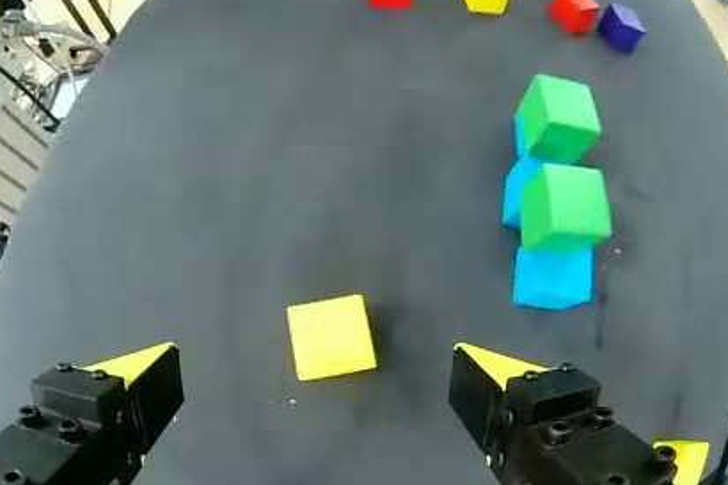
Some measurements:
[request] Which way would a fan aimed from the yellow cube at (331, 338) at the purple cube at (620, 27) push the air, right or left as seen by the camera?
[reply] Right.
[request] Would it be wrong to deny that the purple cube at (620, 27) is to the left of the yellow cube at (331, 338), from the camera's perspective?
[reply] No.
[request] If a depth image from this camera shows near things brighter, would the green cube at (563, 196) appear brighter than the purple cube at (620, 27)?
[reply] Yes.
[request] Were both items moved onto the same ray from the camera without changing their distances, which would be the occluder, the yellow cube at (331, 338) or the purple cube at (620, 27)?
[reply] The yellow cube.
